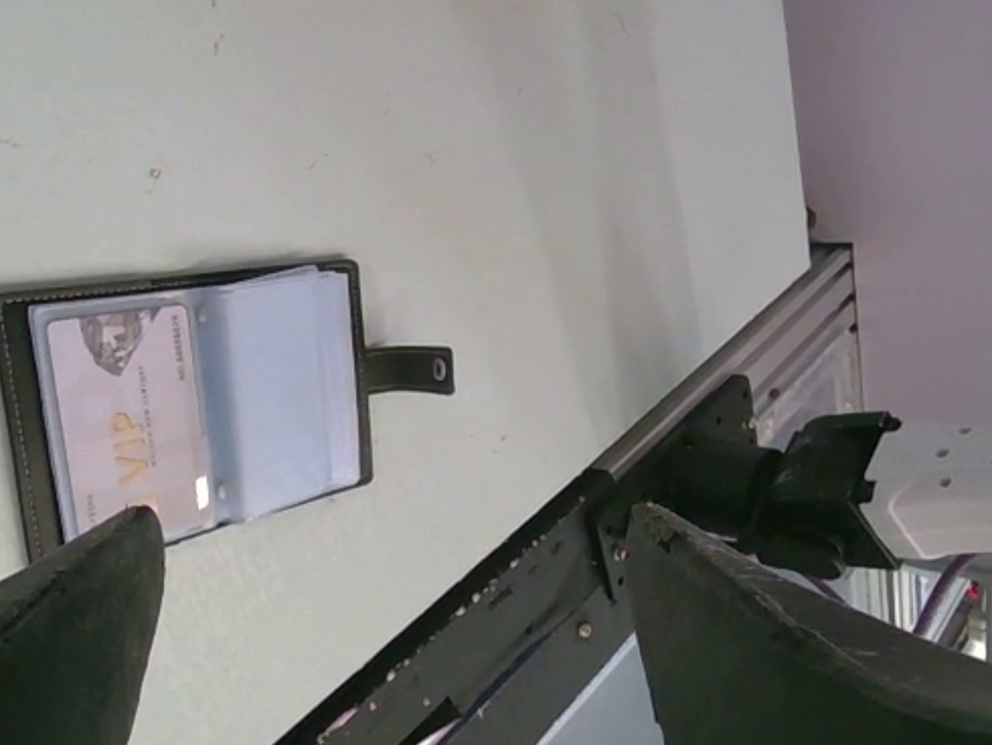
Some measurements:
(1) Mirror this picture across its horizontal midline: is the pale whitish credit card seen at (126, 381) now left or right of centre?
Solution: Left
(2) Where, right or left, would the card holder seen at (191, 381) be in a left-right mirrored copy of the picture?
Solution: Right
(3) Suppose the pale whitish credit card seen at (126, 381) gets flicked horizontally so it leaves the picture as soon as possible. Does it go right or left?
Solution: Left
(4) If the card holder seen at (191, 381) gets towed away from the middle of the image, which side goes first, left or right?
Solution: Left
